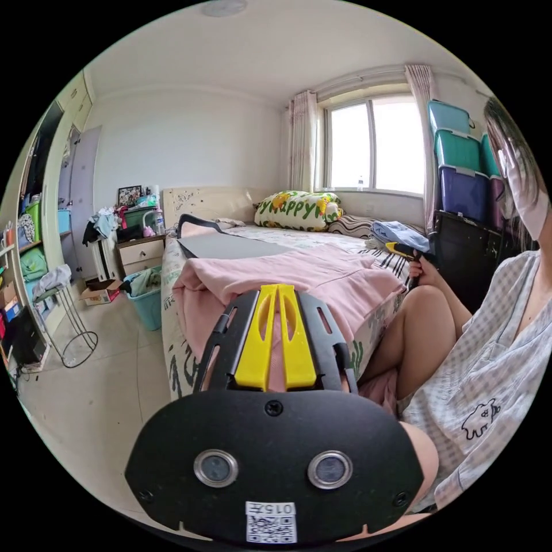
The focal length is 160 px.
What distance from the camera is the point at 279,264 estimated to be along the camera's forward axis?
47.7cm

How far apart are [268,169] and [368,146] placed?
1825mm

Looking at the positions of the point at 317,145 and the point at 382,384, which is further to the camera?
the point at 317,145

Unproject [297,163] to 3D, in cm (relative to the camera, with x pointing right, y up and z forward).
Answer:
(31.4, 202.3, 234.7)

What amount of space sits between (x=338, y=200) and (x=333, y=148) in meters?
1.121

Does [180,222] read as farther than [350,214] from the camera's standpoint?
No

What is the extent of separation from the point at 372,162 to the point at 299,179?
1.240 metres

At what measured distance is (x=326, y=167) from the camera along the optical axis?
7.577 ft

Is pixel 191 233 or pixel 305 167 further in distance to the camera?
pixel 305 167

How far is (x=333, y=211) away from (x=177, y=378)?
6.870ft

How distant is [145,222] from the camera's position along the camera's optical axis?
1.531m

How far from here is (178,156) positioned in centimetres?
173.0

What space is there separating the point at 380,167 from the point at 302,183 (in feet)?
4.187

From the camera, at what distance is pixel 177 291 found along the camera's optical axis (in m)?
0.403

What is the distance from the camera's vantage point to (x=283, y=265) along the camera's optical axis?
0.473 m

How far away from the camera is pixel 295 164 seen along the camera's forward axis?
2382mm

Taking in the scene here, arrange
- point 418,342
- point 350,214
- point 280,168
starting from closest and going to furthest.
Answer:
point 418,342, point 350,214, point 280,168

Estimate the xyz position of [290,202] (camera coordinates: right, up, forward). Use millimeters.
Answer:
(142, 1030, 1998)

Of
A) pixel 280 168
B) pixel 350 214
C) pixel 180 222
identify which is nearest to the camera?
pixel 180 222

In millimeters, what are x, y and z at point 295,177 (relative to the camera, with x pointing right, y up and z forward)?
(278, 1800, 2486)

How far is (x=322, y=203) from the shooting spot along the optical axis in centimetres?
178.1

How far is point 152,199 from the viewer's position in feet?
5.064

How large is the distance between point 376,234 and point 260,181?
2423mm
